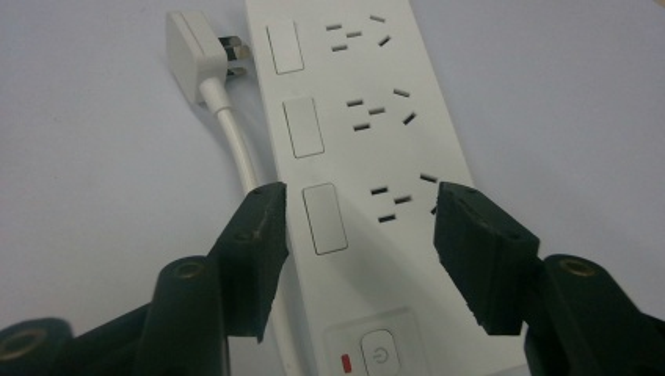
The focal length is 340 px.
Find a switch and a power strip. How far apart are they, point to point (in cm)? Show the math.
Switch: pixel (377, 342), depth: about 13.4 cm
Power strip: pixel (366, 144), depth: about 15.7 cm
Gap across the image: about 8.1 cm
Depth gap = 15.7 - 13.4 = 2.3 cm
Straight-line distance = sqrt(gap across the image^2 + depth gap^2) = sqrt(8.1^2 + 2.3^2) = 8.4 cm
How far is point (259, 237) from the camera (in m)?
0.074
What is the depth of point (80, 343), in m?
0.055
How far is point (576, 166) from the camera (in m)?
0.181
